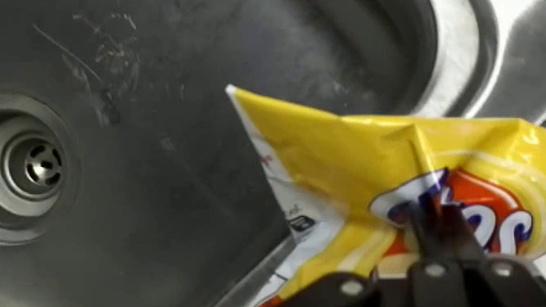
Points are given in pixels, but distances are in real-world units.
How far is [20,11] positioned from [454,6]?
12.27 inches

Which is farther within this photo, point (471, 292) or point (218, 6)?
point (218, 6)

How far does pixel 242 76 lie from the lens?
1.351 ft

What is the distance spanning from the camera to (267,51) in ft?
1.332

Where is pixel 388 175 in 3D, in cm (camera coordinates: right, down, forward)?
(3.2, 0.6, 16.6)

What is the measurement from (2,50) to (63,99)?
5.6 cm

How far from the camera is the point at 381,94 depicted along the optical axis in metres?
0.353

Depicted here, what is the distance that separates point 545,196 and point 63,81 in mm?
367

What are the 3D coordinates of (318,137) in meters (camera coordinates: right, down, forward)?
(0.013, -0.005, 0.172)

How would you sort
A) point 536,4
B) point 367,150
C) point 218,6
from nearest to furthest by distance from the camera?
1. point 367,150
2. point 536,4
3. point 218,6

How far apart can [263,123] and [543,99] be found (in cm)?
16.9

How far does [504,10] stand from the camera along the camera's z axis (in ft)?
0.938

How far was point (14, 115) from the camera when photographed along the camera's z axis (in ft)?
1.523

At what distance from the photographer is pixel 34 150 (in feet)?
1.545

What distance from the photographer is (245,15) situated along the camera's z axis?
411 millimetres

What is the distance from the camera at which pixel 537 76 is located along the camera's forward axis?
0.283m

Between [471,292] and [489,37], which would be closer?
[471,292]

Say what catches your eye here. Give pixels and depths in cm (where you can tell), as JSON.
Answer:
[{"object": "basin", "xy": [156, 286]}, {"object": "orange packet", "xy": [399, 154], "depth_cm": 16.5}]
